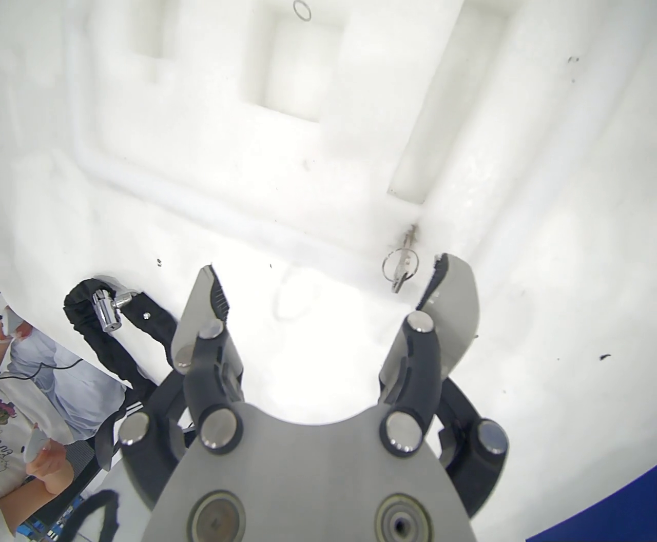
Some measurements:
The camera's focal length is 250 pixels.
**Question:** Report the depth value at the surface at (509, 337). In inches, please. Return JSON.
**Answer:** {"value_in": 7.0}

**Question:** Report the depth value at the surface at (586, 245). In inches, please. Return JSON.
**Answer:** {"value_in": 5.5}

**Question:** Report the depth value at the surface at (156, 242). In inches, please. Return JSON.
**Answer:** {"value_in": 9.8}

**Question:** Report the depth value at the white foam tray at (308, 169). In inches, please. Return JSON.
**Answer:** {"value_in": 5.6}

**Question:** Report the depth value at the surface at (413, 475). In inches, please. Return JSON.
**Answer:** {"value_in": 2.1}

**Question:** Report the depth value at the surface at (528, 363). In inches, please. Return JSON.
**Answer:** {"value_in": 7.1}

